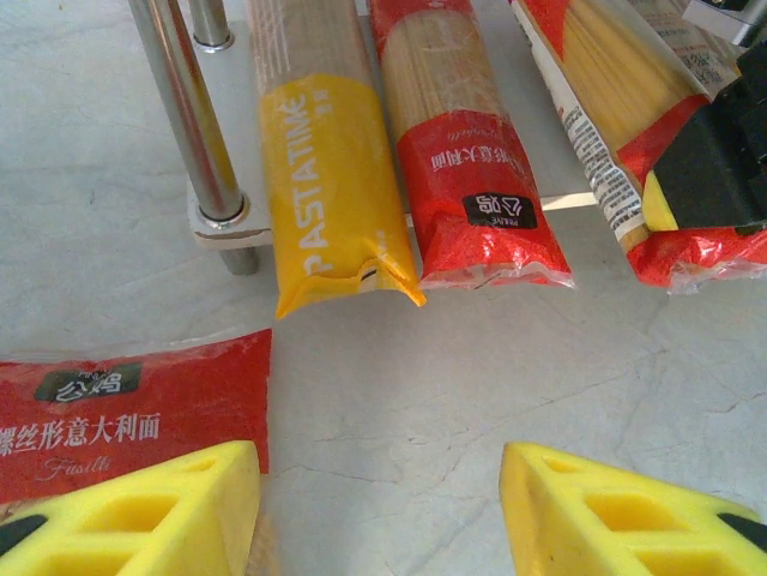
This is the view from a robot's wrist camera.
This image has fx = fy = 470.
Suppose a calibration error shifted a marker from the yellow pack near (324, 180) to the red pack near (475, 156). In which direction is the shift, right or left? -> right
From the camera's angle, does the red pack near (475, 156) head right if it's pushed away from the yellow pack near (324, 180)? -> yes
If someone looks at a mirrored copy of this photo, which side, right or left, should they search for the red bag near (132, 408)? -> right
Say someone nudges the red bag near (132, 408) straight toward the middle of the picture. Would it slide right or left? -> right
